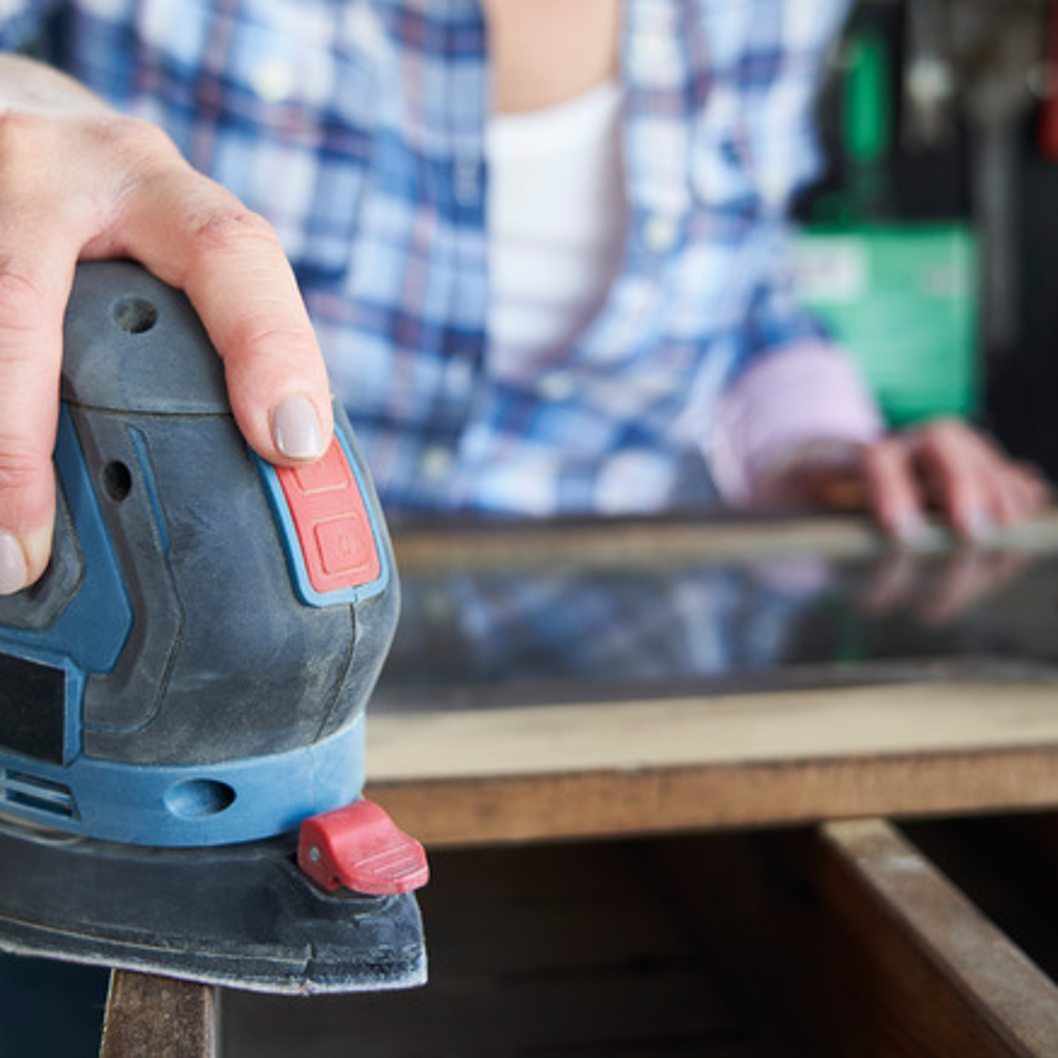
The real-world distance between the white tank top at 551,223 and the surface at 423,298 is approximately 0.089 metres.
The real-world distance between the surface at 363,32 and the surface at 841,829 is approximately 0.452 metres.
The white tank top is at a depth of 0.847 metres.
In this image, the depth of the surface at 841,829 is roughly 0.447 metres.
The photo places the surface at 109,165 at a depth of 0.370 metres.
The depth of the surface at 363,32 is 0.768 metres.
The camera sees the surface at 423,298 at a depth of 0.796 metres.
